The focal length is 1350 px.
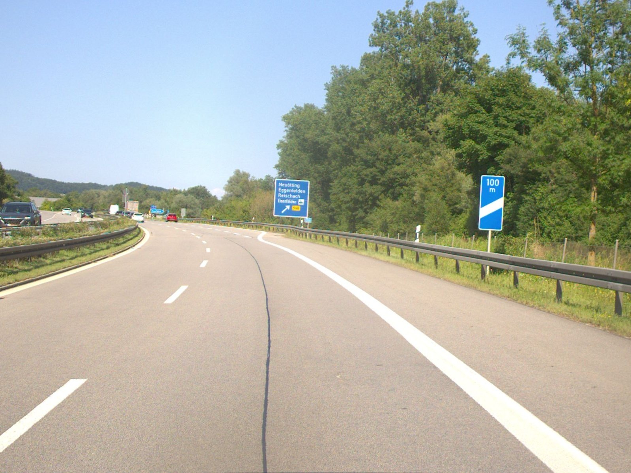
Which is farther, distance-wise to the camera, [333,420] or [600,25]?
[600,25]

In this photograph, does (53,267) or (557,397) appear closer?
(557,397)

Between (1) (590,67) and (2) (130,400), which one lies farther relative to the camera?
(1) (590,67)

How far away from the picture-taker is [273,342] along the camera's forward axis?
16.1 meters

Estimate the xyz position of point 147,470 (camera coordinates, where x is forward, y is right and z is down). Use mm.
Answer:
(8050, -1001, 1385)

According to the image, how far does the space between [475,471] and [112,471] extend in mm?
2179

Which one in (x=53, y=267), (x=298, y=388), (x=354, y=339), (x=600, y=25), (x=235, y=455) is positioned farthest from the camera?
(x=600, y=25)

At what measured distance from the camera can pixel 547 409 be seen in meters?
10.7

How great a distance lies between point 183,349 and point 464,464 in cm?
746

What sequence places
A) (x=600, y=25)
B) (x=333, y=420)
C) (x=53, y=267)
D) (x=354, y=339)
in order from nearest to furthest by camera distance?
(x=333, y=420), (x=354, y=339), (x=53, y=267), (x=600, y=25)

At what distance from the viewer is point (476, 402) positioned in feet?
36.1

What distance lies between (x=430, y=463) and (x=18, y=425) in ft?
10.8

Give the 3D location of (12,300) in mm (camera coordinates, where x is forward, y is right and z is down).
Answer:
(23893, -5357, 1133)

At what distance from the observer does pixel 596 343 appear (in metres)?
16.0

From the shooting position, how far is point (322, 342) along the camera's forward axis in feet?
53.3

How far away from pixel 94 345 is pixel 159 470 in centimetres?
797

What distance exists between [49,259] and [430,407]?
27.5 meters

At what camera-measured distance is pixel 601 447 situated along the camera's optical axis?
8.83m

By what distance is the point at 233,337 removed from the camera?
1679 centimetres

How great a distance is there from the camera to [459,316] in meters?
20.2

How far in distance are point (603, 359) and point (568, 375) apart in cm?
154

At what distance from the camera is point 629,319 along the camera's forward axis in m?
18.8

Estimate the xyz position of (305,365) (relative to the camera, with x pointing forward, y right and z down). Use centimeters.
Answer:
(1369, -10, 130)
